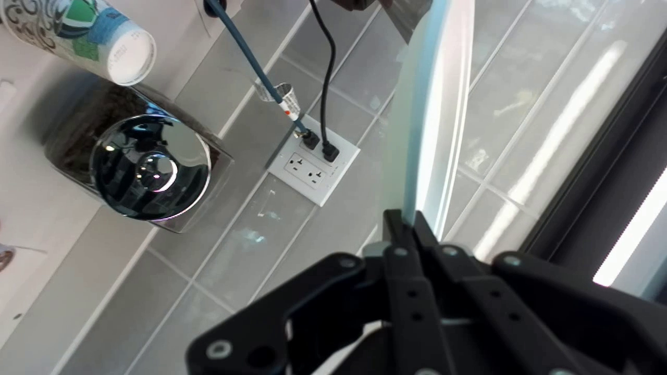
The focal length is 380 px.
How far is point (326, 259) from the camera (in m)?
0.122
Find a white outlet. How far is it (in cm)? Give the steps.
Location: (299, 165)
Edge pixels: (294, 188), (332, 131)
Size in the image = √((332 − 294)² + (188 − 131)²) = 69 px
Actual size ≈ 11.6 cm
Distance = focal length × actual size / size in the image = 380 × 11.6 / 69 = 63.9 cm
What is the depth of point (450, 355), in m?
0.075
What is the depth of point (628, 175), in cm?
53.7
